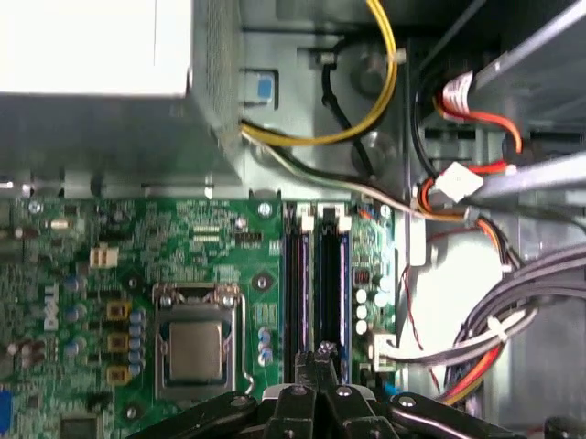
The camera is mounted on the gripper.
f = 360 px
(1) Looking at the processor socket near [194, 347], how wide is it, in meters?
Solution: 0.030m
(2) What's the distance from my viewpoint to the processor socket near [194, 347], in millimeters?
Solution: Estimated at 206mm.
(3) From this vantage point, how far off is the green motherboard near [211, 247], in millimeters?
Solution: The depth is 214mm.
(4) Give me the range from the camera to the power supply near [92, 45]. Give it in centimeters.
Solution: 7.4cm.
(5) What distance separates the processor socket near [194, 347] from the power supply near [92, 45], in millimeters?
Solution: approx 171mm
